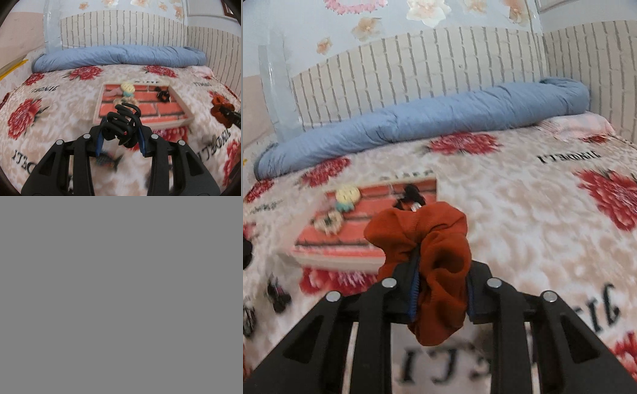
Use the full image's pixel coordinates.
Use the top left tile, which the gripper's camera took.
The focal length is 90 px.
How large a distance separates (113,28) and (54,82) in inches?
35.77

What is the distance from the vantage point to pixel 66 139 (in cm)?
20.6

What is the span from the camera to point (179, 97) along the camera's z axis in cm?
34.5

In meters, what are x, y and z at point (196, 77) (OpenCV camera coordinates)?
(0.703, -0.169, 0.633)

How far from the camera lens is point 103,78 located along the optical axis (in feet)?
1.757

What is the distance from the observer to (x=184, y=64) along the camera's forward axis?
2.477ft

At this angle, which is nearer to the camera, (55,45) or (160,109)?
(160,109)

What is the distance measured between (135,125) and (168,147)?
0.041 meters

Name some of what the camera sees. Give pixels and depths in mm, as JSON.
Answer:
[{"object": "floral bedspread", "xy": [63, 108], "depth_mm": 310}]

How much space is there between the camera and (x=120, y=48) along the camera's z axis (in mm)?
780

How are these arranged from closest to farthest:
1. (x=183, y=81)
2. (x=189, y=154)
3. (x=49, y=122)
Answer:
(x=189, y=154) → (x=49, y=122) → (x=183, y=81)

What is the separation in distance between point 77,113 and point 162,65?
0.804 metres

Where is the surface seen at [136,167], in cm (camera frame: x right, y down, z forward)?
(3.5, 16.3, 16.3)

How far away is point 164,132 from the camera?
243 mm

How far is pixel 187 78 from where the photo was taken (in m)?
0.591

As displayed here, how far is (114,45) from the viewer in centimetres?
84.5

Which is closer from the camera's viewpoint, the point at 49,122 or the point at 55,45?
the point at 49,122

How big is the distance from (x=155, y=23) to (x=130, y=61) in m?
0.778
